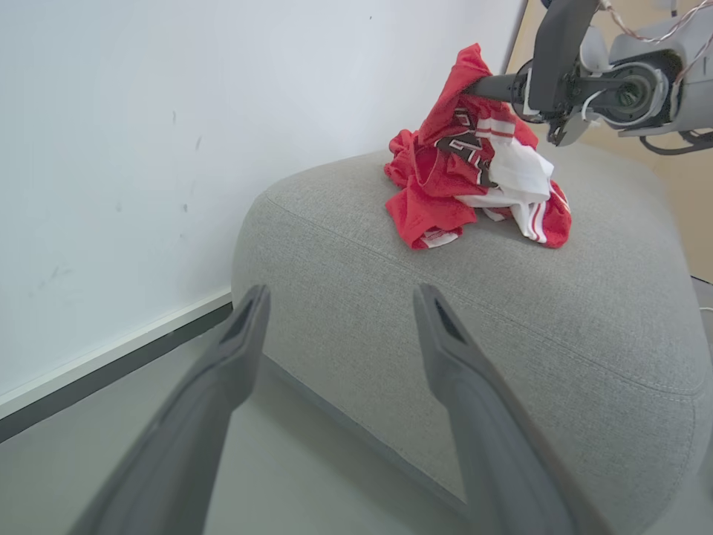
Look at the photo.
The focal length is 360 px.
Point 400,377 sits 14.6 inches from the camera.
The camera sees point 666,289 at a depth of 14.9 inches.
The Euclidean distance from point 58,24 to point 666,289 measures 26.1 inches.
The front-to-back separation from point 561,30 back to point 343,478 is 9.4 inches.
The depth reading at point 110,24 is 14.2 inches.
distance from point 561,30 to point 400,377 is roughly 12.3 inches
